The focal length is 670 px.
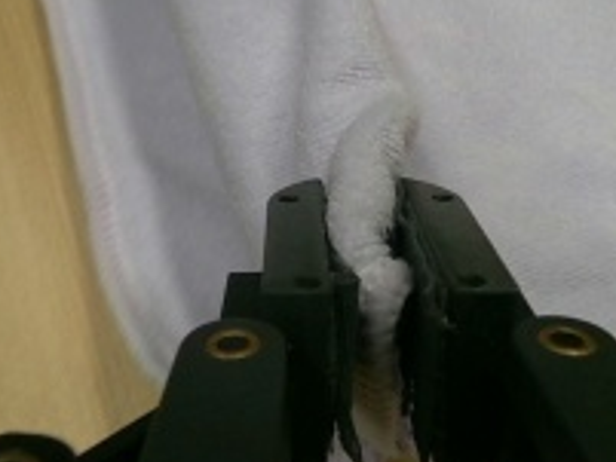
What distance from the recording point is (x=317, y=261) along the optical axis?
8.3cm

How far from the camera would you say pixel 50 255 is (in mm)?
169

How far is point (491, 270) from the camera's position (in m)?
0.08

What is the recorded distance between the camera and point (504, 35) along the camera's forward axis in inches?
7.67

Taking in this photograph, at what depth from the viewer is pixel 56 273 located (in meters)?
0.17

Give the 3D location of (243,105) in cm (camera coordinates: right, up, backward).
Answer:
(-1.6, 3.1, -16.4)

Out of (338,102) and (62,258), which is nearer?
(338,102)

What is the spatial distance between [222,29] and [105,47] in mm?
45

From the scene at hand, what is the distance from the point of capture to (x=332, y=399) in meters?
0.08

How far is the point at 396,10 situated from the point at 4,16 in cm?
12.5

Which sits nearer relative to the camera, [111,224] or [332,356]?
[332,356]

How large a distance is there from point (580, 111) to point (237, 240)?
0.324 ft

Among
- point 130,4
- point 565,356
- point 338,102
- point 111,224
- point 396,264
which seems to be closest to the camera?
point 565,356

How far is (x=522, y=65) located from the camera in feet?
0.62

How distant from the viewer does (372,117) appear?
0.13 m

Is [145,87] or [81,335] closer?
[81,335]

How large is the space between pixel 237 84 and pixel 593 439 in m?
0.13

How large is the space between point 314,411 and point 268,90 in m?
0.10

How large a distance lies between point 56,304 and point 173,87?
0.228 ft

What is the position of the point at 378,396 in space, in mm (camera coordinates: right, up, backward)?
(10, -23, -95)

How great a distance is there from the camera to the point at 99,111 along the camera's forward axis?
185mm

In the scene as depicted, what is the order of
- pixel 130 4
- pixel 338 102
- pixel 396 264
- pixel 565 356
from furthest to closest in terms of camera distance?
1. pixel 130 4
2. pixel 338 102
3. pixel 396 264
4. pixel 565 356

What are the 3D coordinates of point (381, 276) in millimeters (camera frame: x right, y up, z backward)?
(10, -6, -88)
